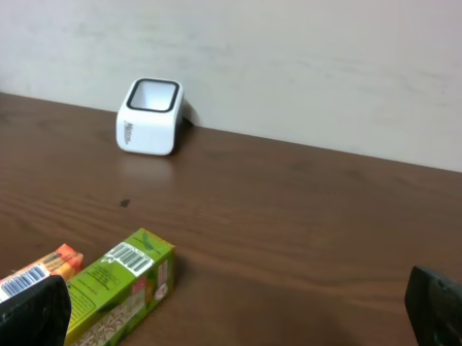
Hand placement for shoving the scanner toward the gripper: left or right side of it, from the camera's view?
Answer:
Left.
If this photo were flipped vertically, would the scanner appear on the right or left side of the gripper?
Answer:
Left.
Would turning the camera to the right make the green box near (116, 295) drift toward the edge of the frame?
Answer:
Yes.
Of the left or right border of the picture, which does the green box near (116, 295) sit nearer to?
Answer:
Left.
